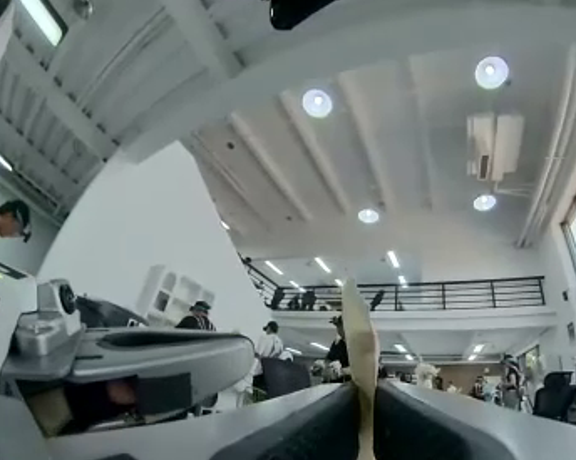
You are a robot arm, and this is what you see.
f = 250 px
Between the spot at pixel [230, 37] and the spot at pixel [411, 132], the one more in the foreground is the spot at pixel [230, 37].
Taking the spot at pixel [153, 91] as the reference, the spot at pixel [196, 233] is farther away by two hundred six centimetres.
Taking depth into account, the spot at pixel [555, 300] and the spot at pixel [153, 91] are seven hundred eight centimetres apart.
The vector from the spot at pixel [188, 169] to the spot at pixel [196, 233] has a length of one hundred centimetres.
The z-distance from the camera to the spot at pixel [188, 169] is four hundred thirteen centimetres.
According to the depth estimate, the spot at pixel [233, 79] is one hundred fifty-seven centimetres from the camera.
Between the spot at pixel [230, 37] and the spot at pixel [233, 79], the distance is thirty centimetres.
